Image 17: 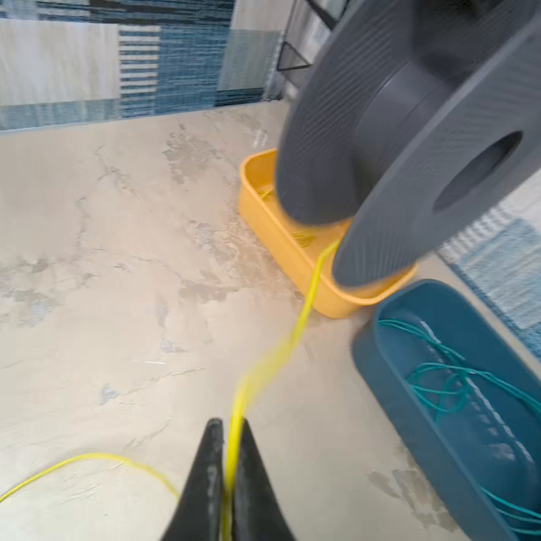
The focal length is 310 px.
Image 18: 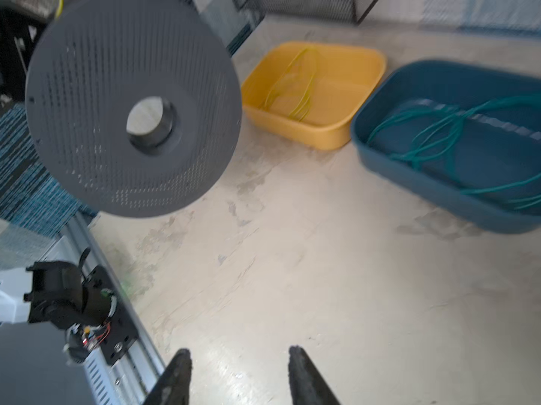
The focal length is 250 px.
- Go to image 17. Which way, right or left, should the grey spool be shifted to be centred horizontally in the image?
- left
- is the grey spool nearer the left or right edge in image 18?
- left
